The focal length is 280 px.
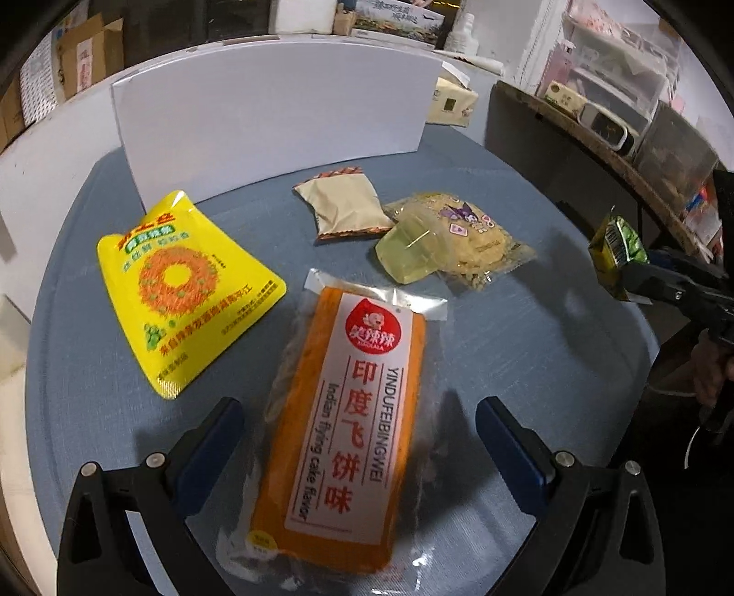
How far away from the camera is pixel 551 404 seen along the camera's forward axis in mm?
138

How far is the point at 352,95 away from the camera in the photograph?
7.10 inches

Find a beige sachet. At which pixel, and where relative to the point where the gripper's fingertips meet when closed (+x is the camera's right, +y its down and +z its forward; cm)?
[342,204], offset (-1.2, -10.8, 4.2)

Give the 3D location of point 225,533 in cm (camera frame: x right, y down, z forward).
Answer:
(-5.7, 9.1, 8.2)

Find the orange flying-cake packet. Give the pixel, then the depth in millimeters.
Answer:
(340, 427), 104 millimeters

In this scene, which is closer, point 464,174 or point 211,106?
point 211,106

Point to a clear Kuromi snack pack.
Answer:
[454, 241]

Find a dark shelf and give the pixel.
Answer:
(597, 151)

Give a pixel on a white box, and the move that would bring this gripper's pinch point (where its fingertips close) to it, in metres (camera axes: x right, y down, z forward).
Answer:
[275,110], offset (-0.063, -0.187, 0.029)

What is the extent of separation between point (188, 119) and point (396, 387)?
0.677ft

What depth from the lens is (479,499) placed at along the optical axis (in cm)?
10.6

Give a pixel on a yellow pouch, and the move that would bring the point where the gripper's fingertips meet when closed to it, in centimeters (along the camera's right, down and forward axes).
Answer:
[184,289], offset (-9.5, -5.0, -0.2)

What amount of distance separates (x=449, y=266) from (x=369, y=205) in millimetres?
67

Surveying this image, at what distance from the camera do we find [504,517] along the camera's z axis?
0.101m

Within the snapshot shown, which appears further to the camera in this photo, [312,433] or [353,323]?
[353,323]

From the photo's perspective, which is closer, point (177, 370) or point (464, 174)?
point (177, 370)

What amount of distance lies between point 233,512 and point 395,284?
147 mm

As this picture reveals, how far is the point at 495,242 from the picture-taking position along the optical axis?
7.14 inches

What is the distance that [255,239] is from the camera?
16.9 cm

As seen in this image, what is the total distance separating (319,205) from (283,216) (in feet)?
0.091

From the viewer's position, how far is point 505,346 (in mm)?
155

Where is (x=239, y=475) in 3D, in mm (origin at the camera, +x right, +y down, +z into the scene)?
(-52, 67, 98)

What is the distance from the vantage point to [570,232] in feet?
0.861
